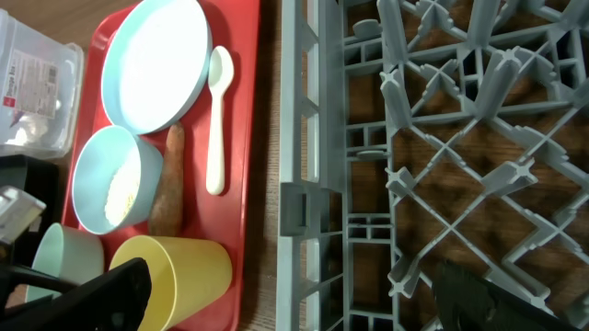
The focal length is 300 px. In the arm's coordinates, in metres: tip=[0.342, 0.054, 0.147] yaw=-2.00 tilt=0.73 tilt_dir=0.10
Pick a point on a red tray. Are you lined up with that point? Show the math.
Red tray: pixel (213, 212)
Spot straight below the gripper: (370, 243)
Offset right in the picture ≈ -0.160 m
Offset up in the picture ≈ 0.023 m
Picture right, in the arm's axes = (cos(yaw), sin(yaw)) = (cos(-2.00), sin(-2.00)) = (-0.416, -0.909)
Picture up, in the arm's axes = (-sin(yaw), cos(yaw)) = (0.909, -0.416)
Move = offset right × picture right + offset up × picture up = -0.160 × (-0.416, -0.909) + 0.023 × (0.909, -0.416) = (0.087, 0.136) m
New position = tip + move = (0.342, 0.054) + (0.087, 0.136) = (0.429, 0.190) m
Distance to move = √(0.087² + 0.136²) = 0.161 m
Lined up (within 0.02 m)? 0.161 ≥ 0.02, so no
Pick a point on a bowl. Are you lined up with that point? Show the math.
Bowl: pixel (113, 145)
Spot straight below the gripper: (370, 243)
Offset right in the picture ≈ -0.295 m
Offset up in the picture ≈ 0.102 m
Picture right, in the arm's axes = (cos(yaw), sin(yaw)) = (cos(-2.00), sin(-2.00)) = (-0.416, -0.909)
Picture up, in the arm's axes = (-sin(yaw), cos(yaw)) = (0.909, -0.416)
Move = offset right × picture right + offset up × picture up = -0.295 × (-0.416, -0.909) + 0.102 × (0.909, -0.416) = (0.215, 0.226) m
New position = tip + move = (0.342, 0.054) + (0.215, 0.226) = (0.557, 0.280) m
Distance to move = √(0.215² + 0.226²) = 0.312 m
Lined up (within 0.02 m)? 0.312 ≥ 0.02, so no
